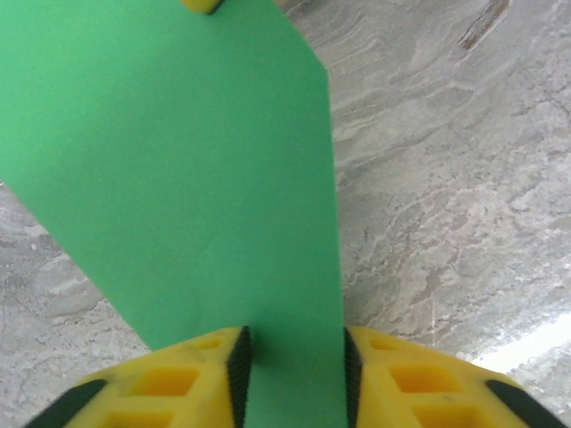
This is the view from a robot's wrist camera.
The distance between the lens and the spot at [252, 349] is 9.9 centimeters.
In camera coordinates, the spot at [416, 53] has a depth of 10.7 centimeters.
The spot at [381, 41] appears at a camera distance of 10.9 centimeters.
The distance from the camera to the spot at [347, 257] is 10.9 centimeters.
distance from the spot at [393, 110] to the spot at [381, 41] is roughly 2.2 centimeters
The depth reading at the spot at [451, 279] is 10.2 centimeters.
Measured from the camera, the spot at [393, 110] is 10.8 centimeters away.
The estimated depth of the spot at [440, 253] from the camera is 10.3 centimeters.
